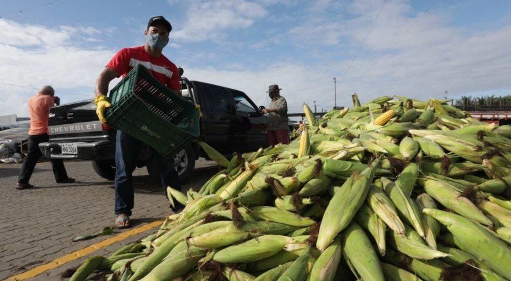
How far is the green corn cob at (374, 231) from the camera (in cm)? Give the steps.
Edges: (357, 213), (385, 254)
True span ≈ 28.4 cm
Apparent span = sqrt((385 - 357)^2 + (254 - 213)^2) = 50 px
Focal length ≈ 310 px
Distance from the camera = focal length * true span / apparent span = 310 * 28.4 / 50 = 176.1 cm
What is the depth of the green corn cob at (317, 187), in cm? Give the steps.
Edges: (299, 194), (331, 179)
True span ≈ 24.0 cm
Apparent span = sqrt((331 - 299)^2 + (194 - 179)^2) = 35 px
Distance from the camera = focal length * true span / apparent span = 310 * 24.0 / 35 = 212.6 cm
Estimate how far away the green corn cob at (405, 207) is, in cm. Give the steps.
Edges: (381, 178), (424, 231)
True span ≈ 40.7 cm
Apparent span = sqrt((424 - 381)^2 + (231 - 178)^2) = 68 px
Distance from the camera = focal length * true span / apparent span = 310 * 40.7 / 68 = 185.5 cm
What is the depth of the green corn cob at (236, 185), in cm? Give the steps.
Edges: (222, 200), (252, 169)
True span ≈ 34.6 cm
Apparent span = sqrt((252 - 222)^2 + (200 - 169)^2) = 43 px
Distance from the camera = focal length * true span / apparent span = 310 * 34.6 / 43 = 249.4 cm
